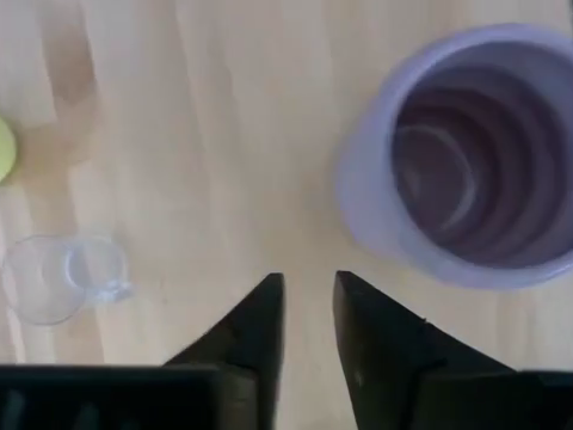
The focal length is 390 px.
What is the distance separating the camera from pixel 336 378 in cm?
37.1

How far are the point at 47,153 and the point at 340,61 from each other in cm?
30.3

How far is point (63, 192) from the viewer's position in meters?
0.37

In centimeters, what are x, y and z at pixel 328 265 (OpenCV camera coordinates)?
(4.0, 4.8, 37.1)

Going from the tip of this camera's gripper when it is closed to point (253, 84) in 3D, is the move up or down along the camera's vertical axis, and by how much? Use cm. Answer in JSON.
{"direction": "up", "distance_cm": 14.6}

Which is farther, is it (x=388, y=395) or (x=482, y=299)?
(x=482, y=299)

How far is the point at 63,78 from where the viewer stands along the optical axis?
37.3 cm

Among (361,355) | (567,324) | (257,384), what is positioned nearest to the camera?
(257,384)

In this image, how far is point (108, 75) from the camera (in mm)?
373

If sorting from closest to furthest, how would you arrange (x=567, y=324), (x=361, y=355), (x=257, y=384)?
(x=257, y=384) → (x=361, y=355) → (x=567, y=324)

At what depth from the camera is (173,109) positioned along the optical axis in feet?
1.22

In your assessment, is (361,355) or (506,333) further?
(506,333)

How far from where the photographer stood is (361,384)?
73 millimetres

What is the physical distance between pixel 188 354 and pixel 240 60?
357 mm

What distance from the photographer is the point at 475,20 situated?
0.37 meters

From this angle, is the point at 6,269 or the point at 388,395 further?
the point at 6,269

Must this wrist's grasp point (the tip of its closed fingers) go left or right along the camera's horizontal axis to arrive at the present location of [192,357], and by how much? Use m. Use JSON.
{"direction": "left", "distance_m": 0.019}

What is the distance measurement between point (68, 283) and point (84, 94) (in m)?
0.19

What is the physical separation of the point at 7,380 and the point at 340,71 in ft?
1.24

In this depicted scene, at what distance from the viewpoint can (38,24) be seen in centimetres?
37.4

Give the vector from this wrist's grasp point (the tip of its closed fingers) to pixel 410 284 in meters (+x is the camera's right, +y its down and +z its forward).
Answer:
(0.112, 0.046, 0.261)

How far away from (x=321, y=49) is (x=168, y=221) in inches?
8.71

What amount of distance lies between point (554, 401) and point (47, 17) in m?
0.48

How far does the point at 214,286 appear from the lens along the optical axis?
372mm

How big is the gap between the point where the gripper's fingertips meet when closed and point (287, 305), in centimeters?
27.0

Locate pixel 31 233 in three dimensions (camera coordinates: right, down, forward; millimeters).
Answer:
(-256, 19, 372)

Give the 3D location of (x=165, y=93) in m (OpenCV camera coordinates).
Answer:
(-0.119, -0.119, 0.373)
